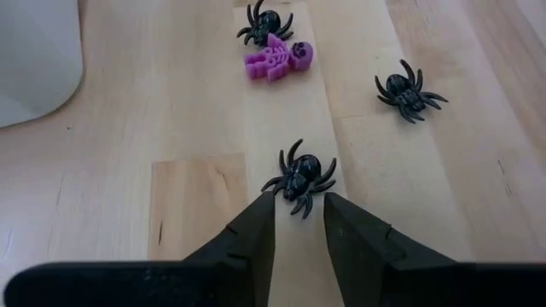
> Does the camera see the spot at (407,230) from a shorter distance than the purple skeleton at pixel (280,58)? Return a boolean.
true
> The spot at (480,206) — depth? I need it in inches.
roughly 4.6 inches
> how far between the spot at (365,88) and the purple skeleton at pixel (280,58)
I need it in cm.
roughly 4.5 centimetres
